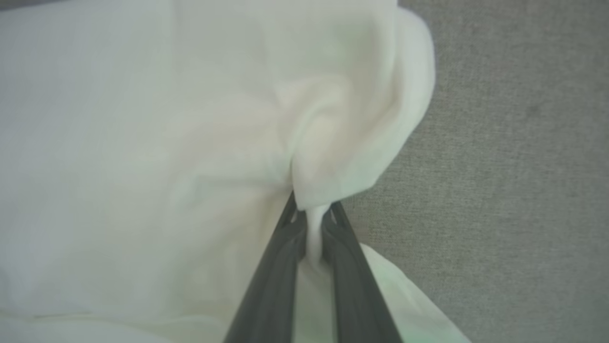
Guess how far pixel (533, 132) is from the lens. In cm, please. Close to 12 centimetres.
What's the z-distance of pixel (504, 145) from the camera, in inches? The camera is 5 inches from pixel (504, 145).
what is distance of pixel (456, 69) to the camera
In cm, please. Depth: 11 centimetres.
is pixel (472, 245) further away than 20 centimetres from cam no
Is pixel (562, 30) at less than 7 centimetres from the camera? no
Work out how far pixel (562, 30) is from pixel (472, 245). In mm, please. Looks like 119 millimetres.
